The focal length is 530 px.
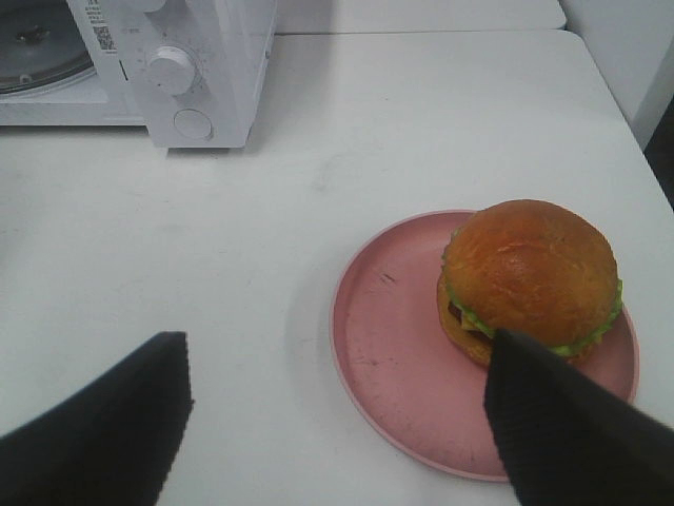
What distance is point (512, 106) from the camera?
57.6cm

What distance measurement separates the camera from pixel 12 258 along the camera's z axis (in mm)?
462

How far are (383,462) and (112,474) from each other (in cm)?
28.5

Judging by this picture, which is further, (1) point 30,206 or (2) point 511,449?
(1) point 30,206

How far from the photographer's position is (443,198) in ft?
1.603

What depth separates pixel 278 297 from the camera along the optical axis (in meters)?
0.423

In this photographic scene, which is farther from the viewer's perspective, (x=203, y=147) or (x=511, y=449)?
(x=203, y=147)

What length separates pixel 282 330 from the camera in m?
0.404

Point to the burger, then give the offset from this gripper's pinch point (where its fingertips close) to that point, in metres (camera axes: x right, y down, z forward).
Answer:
(529, 278), offset (0.111, -0.005, 0.183)

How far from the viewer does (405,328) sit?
15.44 inches

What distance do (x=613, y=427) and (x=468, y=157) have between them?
46.7 centimetres

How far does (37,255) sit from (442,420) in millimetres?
366

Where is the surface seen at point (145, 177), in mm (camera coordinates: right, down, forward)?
(-189, -54, 524)

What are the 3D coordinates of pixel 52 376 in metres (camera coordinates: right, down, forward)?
(-0.207, 0.105, 0.387)

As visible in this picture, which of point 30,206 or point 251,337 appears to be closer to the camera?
point 251,337

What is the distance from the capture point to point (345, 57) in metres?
0.653

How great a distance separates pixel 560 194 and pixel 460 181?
0.090 meters

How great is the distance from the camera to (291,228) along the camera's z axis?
18.58 inches
